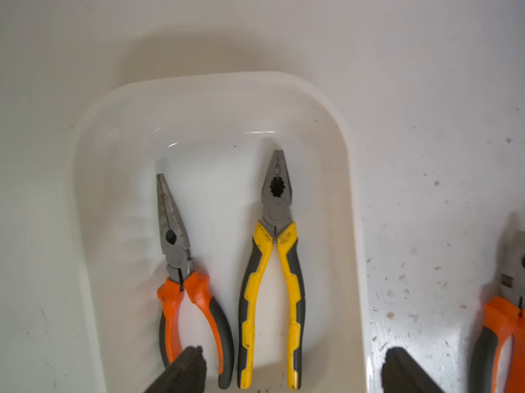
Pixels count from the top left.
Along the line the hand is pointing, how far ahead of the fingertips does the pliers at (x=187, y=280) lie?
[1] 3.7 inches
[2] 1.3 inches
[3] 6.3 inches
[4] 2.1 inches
1
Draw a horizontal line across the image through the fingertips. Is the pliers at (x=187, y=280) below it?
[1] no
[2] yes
1
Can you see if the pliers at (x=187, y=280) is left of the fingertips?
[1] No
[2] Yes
2
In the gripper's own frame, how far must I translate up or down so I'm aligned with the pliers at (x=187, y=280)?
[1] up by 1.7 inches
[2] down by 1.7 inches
2
